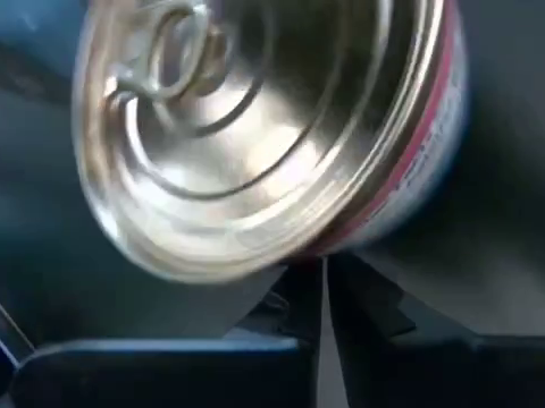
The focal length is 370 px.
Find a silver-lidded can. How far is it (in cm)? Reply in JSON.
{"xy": [268, 113], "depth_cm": 8.9}
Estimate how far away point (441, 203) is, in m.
0.10
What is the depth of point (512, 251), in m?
0.10
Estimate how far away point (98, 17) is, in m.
0.10
